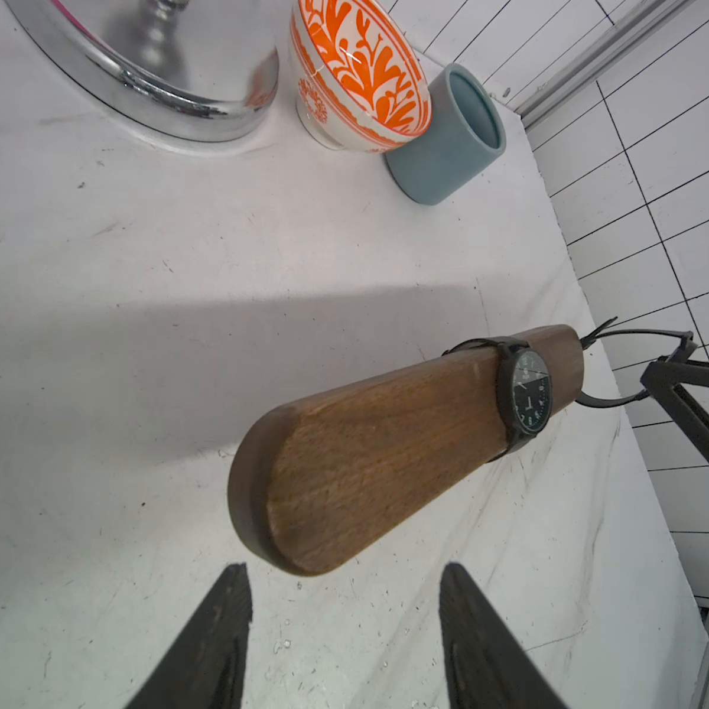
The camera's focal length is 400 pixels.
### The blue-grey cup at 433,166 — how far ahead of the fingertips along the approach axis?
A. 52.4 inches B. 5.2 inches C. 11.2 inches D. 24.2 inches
C.

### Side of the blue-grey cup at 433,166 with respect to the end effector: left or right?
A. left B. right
B.

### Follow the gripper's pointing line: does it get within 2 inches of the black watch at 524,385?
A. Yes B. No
B.

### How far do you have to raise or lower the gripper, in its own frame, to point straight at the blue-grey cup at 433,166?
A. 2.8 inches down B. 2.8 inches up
B.

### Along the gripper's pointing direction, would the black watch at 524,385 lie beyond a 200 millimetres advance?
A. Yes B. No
B.

